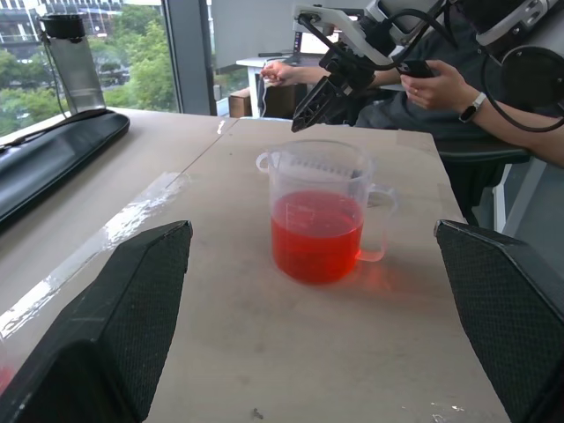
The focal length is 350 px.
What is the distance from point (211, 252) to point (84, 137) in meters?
0.375

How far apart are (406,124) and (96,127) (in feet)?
2.540

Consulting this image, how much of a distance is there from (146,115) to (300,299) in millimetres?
643

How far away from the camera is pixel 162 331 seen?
7.6 cm

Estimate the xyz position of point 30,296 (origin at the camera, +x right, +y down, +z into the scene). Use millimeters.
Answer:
(-221, 74, 303)

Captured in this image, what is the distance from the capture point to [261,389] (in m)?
0.232

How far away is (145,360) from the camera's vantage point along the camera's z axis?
0.068 m

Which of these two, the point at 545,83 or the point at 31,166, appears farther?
the point at 31,166

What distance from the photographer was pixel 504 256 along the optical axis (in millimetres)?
71

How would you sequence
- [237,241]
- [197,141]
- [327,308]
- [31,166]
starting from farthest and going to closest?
[197,141] → [31,166] → [237,241] → [327,308]

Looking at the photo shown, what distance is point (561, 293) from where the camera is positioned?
62 mm

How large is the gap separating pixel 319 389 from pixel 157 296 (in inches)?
7.57

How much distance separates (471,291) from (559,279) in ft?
0.070

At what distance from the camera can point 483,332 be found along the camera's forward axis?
3.06 inches

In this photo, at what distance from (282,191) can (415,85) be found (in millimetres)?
660

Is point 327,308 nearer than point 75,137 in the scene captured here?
Yes

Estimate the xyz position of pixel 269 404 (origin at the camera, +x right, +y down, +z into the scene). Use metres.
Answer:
(-0.008, 0.124, 0.223)

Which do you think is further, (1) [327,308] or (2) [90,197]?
(2) [90,197]

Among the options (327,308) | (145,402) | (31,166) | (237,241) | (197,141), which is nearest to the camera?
(145,402)

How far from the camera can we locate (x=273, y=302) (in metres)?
0.300

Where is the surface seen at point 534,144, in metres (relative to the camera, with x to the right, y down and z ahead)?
(0.556, -0.150, 0.752)

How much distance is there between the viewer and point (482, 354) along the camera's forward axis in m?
0.077

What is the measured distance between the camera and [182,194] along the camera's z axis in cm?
46.8
